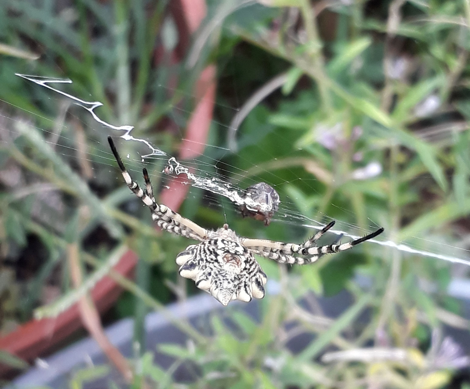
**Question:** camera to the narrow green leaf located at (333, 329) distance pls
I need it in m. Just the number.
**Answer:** 0.161

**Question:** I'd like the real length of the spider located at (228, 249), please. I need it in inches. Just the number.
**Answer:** 2.3

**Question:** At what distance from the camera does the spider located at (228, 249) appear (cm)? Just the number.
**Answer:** 12.5

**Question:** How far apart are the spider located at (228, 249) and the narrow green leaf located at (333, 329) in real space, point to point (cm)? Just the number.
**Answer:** 5.5

